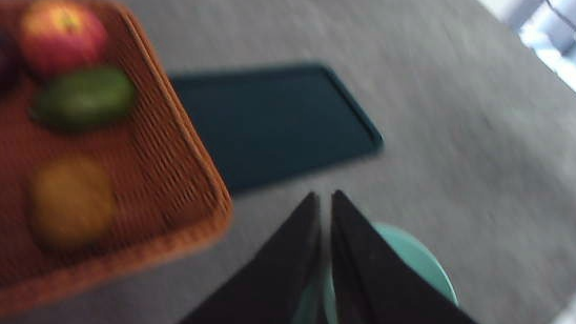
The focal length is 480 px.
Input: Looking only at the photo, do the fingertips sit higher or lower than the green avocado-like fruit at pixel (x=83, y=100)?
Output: Lower.
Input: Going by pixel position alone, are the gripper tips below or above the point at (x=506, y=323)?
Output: Above.
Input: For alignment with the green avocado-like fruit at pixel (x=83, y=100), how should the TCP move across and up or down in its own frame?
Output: Left: 202 mm / down: 75 mm.
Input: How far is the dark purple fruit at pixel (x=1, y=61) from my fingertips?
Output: 377 mm.
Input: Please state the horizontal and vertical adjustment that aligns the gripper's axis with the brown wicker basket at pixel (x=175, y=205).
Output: Left: 127 mm / down: 158 mm.
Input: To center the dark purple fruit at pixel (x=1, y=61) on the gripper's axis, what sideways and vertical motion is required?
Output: Left: 263 mm / down: 42 mm.
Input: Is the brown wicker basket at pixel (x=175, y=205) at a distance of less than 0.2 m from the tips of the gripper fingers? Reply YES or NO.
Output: NO.
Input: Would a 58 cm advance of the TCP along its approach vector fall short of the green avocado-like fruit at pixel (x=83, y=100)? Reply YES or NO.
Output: NO.
